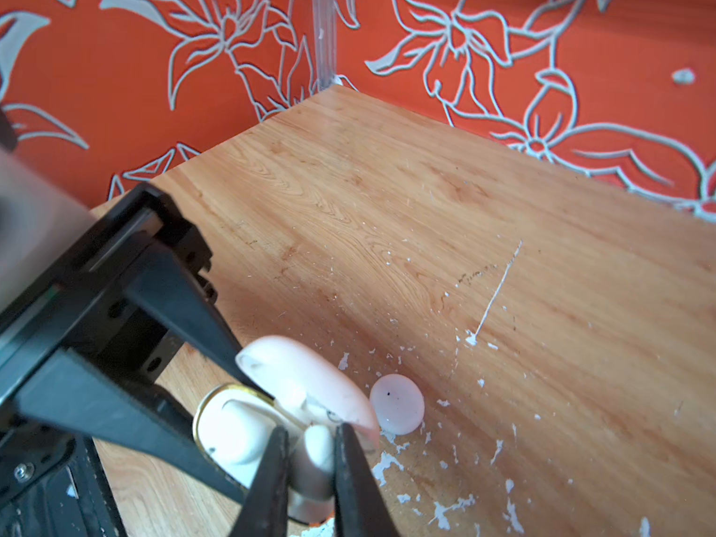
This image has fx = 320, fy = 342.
quick q: the spot at pixel [590, 86] under 30 inches from the cam? Return a boolean.
=> True
How far is the spot at pixel [80, 159] from me, looking through this camera?
=> 18.7 inches.
Please tell me the depth of the spot at pixel [322, 300] as seen from the camera.
=> 15.2 inches.
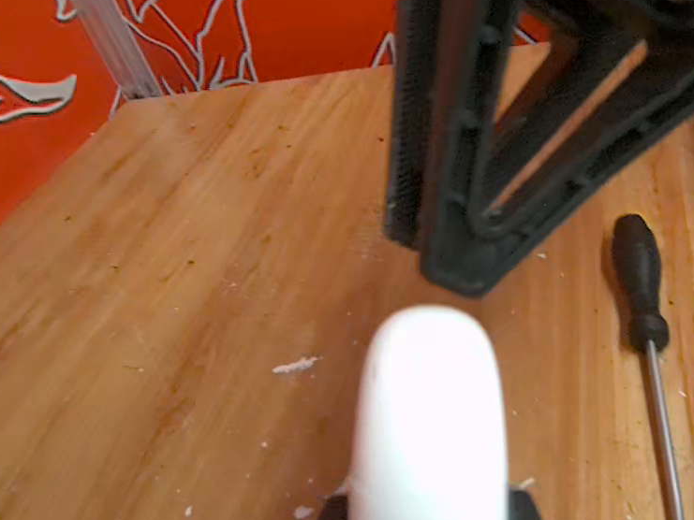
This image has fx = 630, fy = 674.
quick q: the spot at pixel [598, 387] under 7 inches from the cam? Return a boolean.
=> False
How far is the spot at pixel [294, 400] from me, looking through this camera?
=> 15.4 inches.
Please tell me the depth of the spot at pixel [16, 435] as seen from the camera.
=> 17.9 inches.
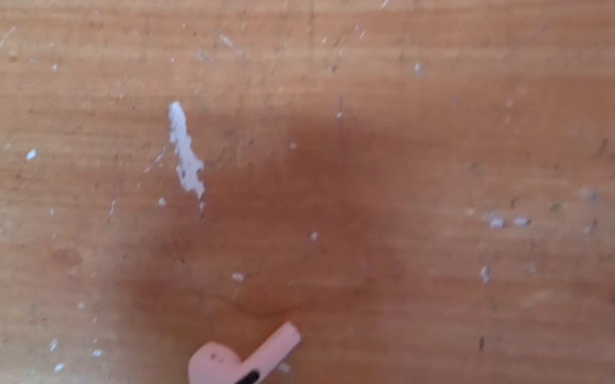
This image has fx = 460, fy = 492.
quick q: the spot at pixel [549, 66] under 4.4 inches from the cam? Return a boolean.
=> False
How far is the spot at pixel [304, 5] from me, looking through this camera?
=> 5.6 inches.
Please tell me the depth of the spot at pixel [114, 245] as seen from the camera.
=> 5.2 inches.
